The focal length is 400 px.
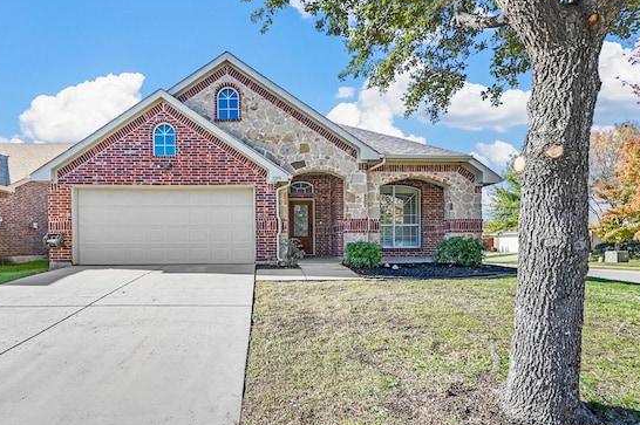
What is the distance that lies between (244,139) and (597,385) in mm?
10952

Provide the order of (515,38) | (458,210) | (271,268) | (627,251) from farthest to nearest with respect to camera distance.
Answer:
(627,251) → (458,210) → (271,268) → (515,38)

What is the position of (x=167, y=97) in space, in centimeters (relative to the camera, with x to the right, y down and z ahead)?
(-414, -310, 1068)

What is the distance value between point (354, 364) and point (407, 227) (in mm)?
11228

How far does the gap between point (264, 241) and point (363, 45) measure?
6007mm

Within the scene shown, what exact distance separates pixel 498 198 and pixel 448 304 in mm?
27521

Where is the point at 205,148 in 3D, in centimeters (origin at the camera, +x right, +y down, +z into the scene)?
(-316, -178, 1095)

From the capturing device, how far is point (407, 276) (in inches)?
396

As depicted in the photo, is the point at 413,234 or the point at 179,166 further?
the point at 413,234

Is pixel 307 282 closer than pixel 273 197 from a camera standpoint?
Yes

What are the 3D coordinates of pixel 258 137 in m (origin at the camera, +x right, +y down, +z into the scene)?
(-1.98, -2.39, 12.77)

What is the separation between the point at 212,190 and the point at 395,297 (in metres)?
6.43

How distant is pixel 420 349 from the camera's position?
4519mm

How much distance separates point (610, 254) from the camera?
24.6 m

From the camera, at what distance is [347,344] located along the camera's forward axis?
4644 mm

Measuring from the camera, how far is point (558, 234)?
3032 millimetres

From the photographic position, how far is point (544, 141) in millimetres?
3071

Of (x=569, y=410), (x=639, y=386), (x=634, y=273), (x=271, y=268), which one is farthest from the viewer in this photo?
(x=634, y=273)

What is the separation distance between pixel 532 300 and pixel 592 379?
1436 millimetres

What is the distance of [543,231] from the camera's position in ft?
10.1

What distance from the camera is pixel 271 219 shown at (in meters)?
11.1

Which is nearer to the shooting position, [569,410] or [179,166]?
[569,410]

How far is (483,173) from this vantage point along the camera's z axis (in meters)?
13.9
